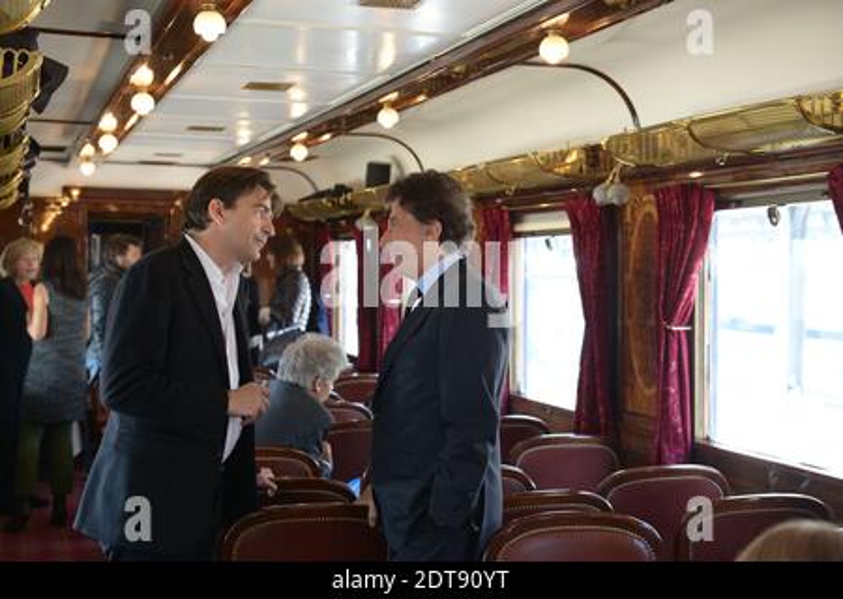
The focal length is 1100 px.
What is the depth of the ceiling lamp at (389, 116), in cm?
682.0
